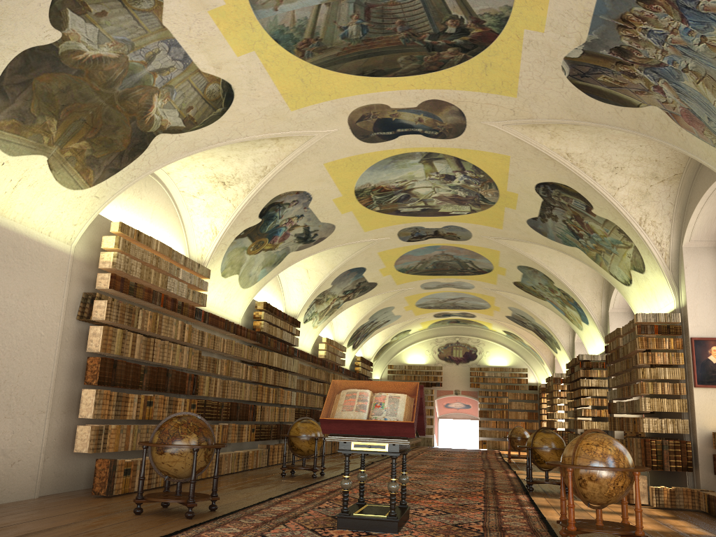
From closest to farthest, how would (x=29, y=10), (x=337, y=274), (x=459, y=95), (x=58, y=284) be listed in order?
1. (x=29, y=10)
2. (x=58, y=284)
3. (x=459, y=95)
4. (x=337, y=274)

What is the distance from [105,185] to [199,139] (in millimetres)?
1918

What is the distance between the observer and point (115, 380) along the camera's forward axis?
437 inches

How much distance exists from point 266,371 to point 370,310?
36.5ft

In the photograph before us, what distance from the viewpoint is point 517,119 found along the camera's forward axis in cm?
1190

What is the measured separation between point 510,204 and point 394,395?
9475 mm

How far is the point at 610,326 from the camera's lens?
20433 millimetres

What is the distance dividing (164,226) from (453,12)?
8103 mm

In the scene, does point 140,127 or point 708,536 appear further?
point 140,127

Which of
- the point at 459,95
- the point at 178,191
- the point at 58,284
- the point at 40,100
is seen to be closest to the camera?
the point at 40,100

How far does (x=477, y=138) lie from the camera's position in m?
13.2

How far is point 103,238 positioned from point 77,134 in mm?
2205

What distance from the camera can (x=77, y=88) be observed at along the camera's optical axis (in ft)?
29.8

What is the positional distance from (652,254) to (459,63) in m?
6.20

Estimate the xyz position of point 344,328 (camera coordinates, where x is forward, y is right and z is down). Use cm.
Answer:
(3012, -66, 230)

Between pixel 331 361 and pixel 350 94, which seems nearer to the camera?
pixel 350 94

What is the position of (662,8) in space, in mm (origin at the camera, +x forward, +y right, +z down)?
(7598, 3732, -3344)

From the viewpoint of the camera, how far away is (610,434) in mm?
20081

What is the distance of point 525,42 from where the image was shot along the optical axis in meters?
9.52

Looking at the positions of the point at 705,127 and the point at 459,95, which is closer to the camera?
the point at 705,127

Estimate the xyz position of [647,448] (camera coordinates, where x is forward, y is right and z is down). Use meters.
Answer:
(12.24, 5.72, 3.31)

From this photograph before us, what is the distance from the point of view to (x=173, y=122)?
1089cm

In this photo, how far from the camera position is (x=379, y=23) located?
9707mm
